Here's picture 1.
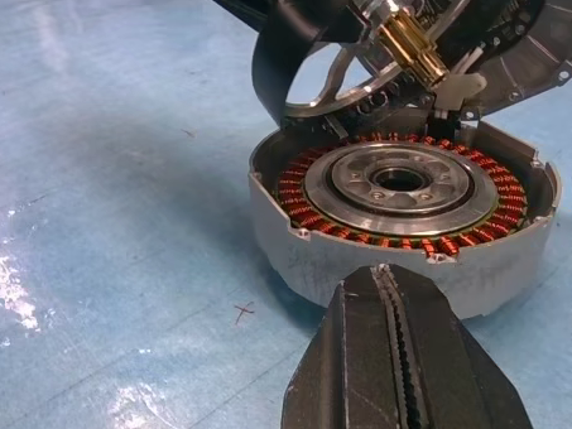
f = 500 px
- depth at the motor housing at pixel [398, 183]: 5.7in.
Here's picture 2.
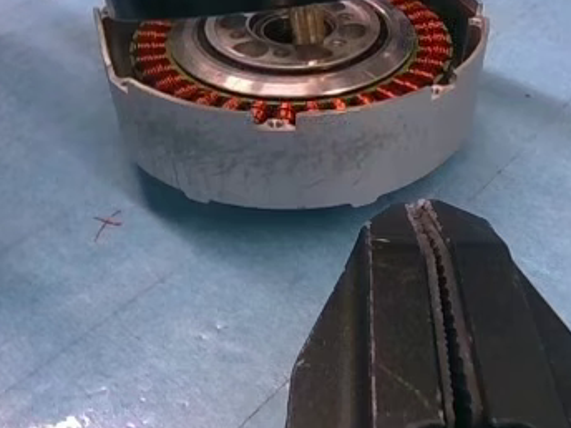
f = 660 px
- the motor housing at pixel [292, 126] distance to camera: 5.2in.
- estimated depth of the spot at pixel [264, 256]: 5.8in.
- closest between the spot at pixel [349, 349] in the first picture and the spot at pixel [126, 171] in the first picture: The spot at pixel [349, 349] in the first picture.
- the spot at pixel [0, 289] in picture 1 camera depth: 6.6in.
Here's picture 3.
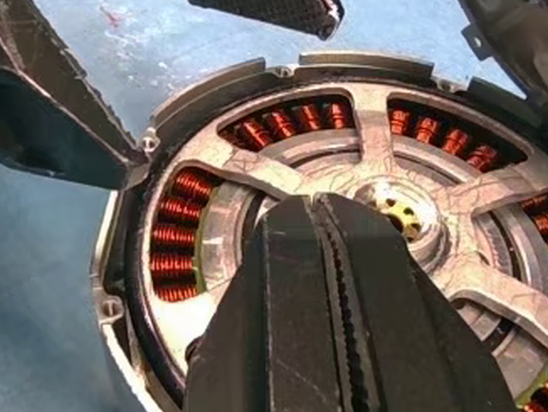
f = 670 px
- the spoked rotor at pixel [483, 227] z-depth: 4.6in.
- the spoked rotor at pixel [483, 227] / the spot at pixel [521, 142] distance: 0.9in.
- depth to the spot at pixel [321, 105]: 5.3in.
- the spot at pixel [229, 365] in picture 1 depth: 5.4in.
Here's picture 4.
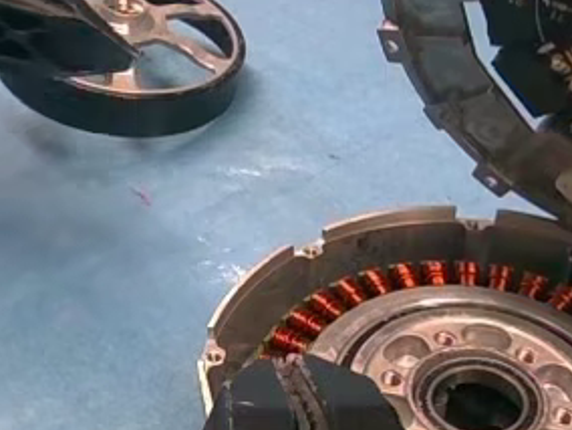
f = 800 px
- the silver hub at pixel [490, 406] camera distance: 5.7in.
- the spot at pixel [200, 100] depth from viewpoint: 10.1in.
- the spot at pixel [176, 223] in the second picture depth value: 6.2in.
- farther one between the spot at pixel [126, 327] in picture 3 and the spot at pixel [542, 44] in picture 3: The spot at pixel [542, 44] in picture 3.
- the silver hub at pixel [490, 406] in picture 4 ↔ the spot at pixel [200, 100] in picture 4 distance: 5.8in.
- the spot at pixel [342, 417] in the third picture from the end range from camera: 2.5in.
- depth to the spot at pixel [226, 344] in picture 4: 5.8in.
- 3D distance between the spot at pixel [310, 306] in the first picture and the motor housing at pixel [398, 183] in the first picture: 1.8in.
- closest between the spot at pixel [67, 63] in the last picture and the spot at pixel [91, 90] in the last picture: The spot at pixel [67, 63] in the last picture.
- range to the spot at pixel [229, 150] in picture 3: 4.8in.
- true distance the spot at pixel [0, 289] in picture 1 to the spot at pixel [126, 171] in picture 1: 3.1in.
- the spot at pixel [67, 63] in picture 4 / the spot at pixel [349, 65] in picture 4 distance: 5.0in.
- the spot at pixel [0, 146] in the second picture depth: 7.0in.
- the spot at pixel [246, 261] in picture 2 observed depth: 5.8in.
